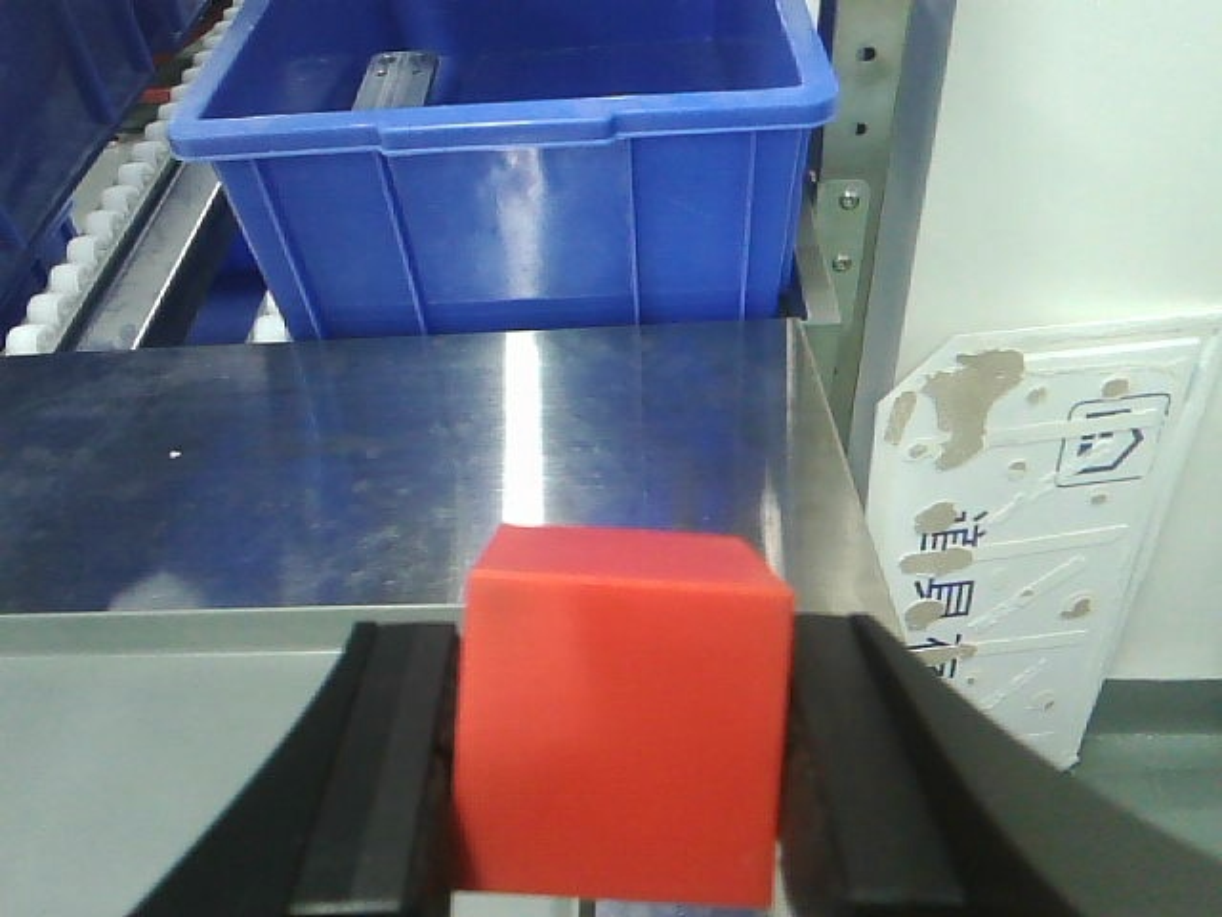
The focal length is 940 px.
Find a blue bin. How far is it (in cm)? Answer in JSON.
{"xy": [596, 170], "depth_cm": 52.1}
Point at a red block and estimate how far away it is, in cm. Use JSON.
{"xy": [625, 667], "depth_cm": 9.3}
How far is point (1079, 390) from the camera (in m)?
0.889
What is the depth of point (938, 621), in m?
1.049
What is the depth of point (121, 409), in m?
0.544
